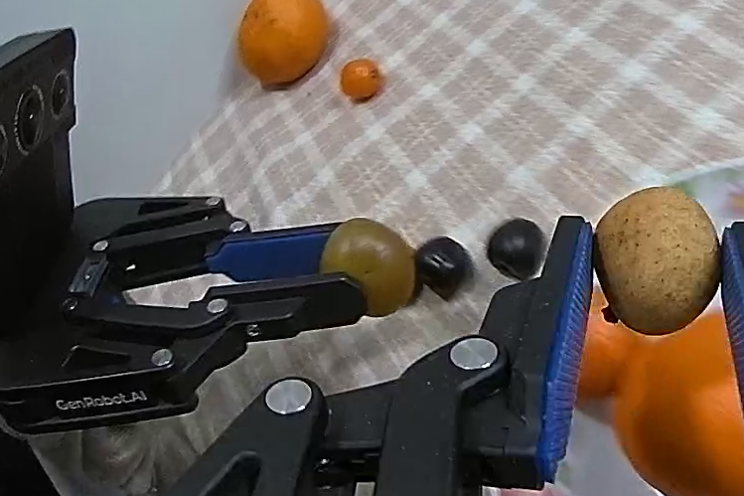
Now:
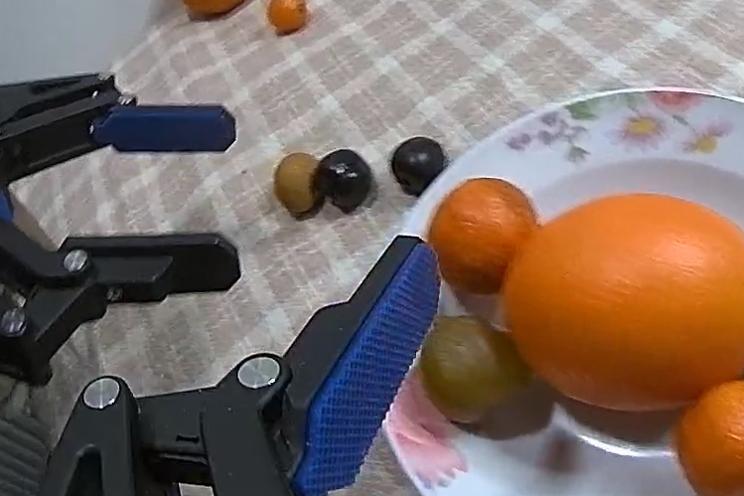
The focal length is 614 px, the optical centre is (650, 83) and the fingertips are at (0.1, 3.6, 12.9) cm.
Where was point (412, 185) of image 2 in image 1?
[511, 270]
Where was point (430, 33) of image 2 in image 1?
[511, 92]
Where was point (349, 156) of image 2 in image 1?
[444, 244]
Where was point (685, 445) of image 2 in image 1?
out of view
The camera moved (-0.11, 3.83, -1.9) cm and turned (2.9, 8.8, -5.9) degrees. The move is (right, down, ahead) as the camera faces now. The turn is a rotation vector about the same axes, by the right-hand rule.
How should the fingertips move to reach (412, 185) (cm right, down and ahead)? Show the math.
Same point in image 1: (511, 270)
Lens distortion: noticeable, but triangulation still works here
With the camera's turn undone = (511, 270) rotated by (-2.9, -8.8, 5.9) degrees = (382, 294)
Disparity in y = 294 - 185 = 109 px
Pixels from centre = 294 - 83 = 211 px
Depth = (focal length * move down - pixels from centre * move ahead) / disparity = (614 * 3.83 - 211 * (-1.9)) / 109 = (2351.62 - (-400.9)) / 109 = 2752.52 / 109 = 25.3 cm
Right of the camera: about -10.4 cm
Down from the camera: about 4.5 cm
From the fingertips = (right, down, depth) - fingertips = (-10.4, 4.5, 25.3) - (0.1, 3.6, 12.9) = (-10.5, 0.9, 12.4) cm
Between the fingers? no
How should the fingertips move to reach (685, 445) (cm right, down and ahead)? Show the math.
Same point in image 1: out of view, so can't triangulate
Depth by eye: about 13.9 cm
Right of the camera: about 0.9 cm
Down from the camera: about 9.4 cm
From the fingertips = (right, down, depth) - fingertips = (0.9, 9.4, 13.9) - (0.1, 3.6, 12.9) = (0.8, 5.8, 1.0) cm
Between the fingers? no
